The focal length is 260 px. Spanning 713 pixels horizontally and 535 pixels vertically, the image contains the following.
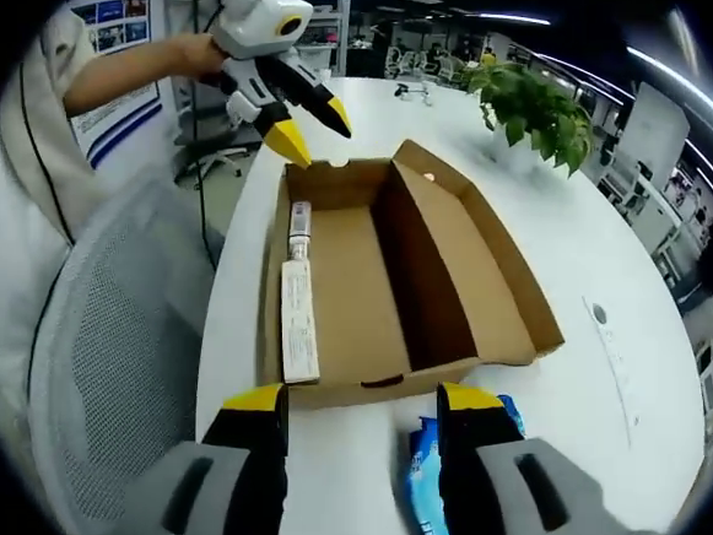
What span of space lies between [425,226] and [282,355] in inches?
7.27

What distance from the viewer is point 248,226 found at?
1.226 ft

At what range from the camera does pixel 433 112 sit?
848 mm

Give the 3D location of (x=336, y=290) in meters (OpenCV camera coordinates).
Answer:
(-0.023, 0.027, 0.305)

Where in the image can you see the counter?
(606,266)

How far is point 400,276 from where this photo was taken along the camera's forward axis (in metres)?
0.316

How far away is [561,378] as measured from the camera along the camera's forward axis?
23.1 cm

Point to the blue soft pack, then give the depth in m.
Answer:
(428, 488), 0.145 m

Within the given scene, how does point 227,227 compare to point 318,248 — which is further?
point 227,227

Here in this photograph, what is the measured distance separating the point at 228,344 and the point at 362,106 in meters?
0.892

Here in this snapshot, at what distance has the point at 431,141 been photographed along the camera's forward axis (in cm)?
62.3

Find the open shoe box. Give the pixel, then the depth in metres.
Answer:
(373, 266), 0.330 metres

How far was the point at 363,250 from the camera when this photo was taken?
347mm

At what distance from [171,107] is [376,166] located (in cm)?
233.6

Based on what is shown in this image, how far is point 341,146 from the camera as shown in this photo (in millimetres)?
559

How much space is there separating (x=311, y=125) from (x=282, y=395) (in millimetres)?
733

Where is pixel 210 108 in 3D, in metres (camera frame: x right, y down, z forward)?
(-1.196, -1.305, 1.568)

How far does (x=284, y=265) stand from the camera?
244 millimetres

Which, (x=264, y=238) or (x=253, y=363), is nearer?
(x=253, y=363)

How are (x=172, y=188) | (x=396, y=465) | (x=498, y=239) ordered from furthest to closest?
1. (x=498, y=239)
2. (x=172, y=188)
3. (x=396, y=465)
